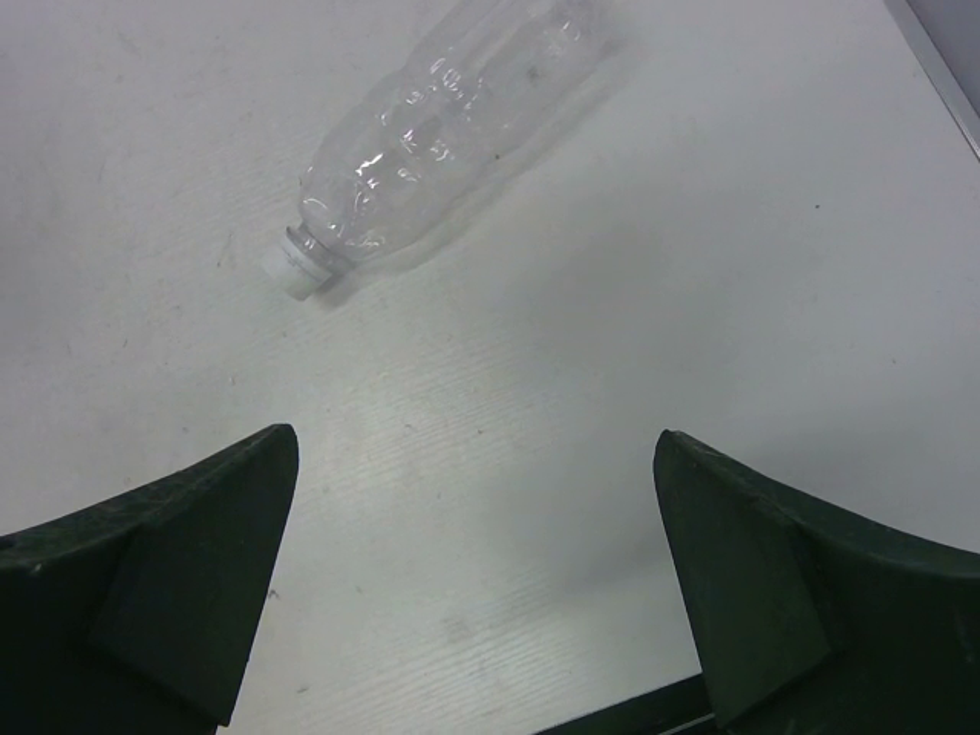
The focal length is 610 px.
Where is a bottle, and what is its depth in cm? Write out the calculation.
Pixel: (487, 77)
Edge pixels: (383, 81), (483, 182)
Apparent size = sqrt((483 - 383)**2 + (182 - 81)**2) = 142 px
Actual size ~ 7.3 cm
Distance from the camera = focal length * actual size / apparent size = 610 * 7.3 / 142 = 31.4 cm
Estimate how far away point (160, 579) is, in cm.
8.5
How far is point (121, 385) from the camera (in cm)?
33.5
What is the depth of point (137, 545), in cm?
8.0
